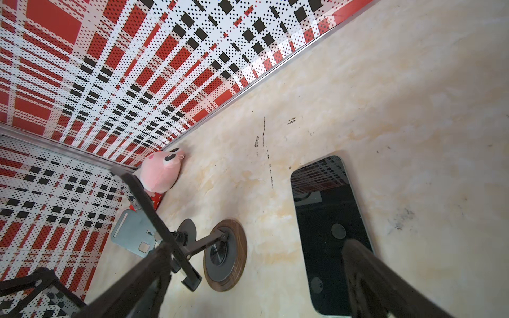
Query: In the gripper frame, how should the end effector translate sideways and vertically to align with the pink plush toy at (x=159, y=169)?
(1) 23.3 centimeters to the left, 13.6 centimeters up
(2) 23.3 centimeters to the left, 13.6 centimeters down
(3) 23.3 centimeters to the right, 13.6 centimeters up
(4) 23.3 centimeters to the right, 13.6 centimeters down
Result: 2
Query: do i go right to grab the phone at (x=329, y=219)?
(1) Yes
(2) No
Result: 1
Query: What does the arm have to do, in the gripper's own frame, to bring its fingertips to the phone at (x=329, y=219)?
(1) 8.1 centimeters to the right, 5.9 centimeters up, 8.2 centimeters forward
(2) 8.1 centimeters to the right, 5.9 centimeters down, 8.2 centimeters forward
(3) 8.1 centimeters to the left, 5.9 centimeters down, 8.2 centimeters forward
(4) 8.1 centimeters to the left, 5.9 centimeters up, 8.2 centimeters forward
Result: 2
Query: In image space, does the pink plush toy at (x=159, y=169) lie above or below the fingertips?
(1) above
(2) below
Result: 1
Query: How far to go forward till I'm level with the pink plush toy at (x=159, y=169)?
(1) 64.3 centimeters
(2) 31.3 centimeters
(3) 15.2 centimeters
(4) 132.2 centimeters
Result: 2
